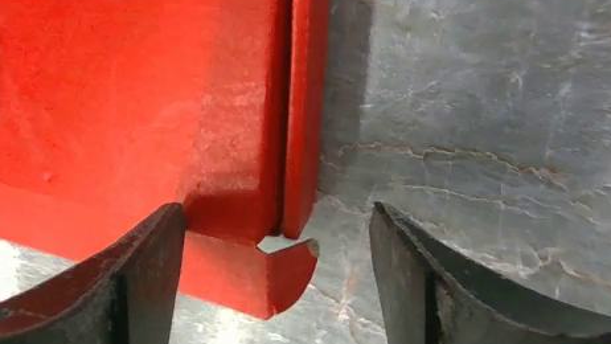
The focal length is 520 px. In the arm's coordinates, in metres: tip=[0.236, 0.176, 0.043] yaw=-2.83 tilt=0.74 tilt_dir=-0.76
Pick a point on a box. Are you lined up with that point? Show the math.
Box: at (128, 86)
Where the gripper would land if it went straight down: (275, 216)
Offset right in the picture ≈ -0.044 m
Offset up in the picture ≈ 0.036 m
Picture right, in the arm's axes = (cos(yaw), sin(yaw)) = (cos(-2.83), sin(-2.83)) = (-0.952, -0.307)
Picture up, in the arm's axes = (-sin(yaw), cos(yaw)) = (0.307, -0.952)
Move = offset right × picture right + offset up × picture up = -0.044 × (-0.952, -0.307) + 0.036 × (0.307, -0.952) = (0.053, -0.021) m
Goal = tip + move = (0.236, 0.176) + (0.053, -0.021) = (0.289, 0.155) m
Length of the move = √(0.053² + (-0.021)²) = 0.057 m
Lined up (within 0.02 m)? 0.057 ≥ 0.02, so no
